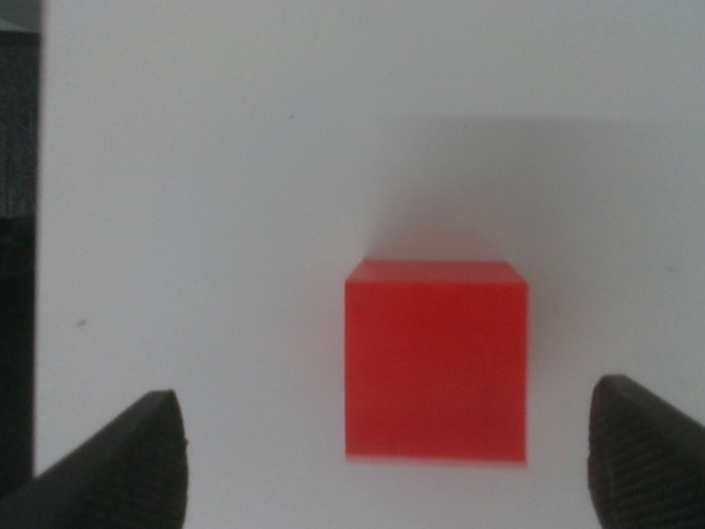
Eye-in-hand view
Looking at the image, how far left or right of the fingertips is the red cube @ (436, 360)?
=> right by 1.2 centimeters
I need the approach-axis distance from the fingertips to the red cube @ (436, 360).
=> 5.0 centimeters
